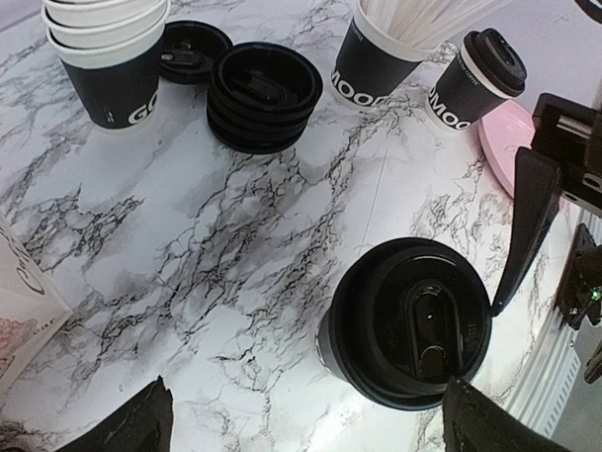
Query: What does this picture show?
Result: It shows a marble-patterned tabletop with black paper cups, black lids and a cup of thin white sticks or straws, with parts of your gripper at the edges.
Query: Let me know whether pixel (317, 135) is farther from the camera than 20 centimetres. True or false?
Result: True
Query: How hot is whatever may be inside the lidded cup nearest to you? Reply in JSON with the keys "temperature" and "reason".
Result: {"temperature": null, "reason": "I can't tell from a photo; the cup is covered by a lid and temperature isn't visible."}
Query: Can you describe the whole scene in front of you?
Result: You are looking down at a white surface with grey marble veining. Black cups with white lettering and black lids are set out on it, some of them stacked, along with a cup holding thin pale sticks or straws. Something pink and rounded is at the right, a pale object is at the left edge, and a lidded cup is close to your gripper.
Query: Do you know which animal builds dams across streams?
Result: The beaver.
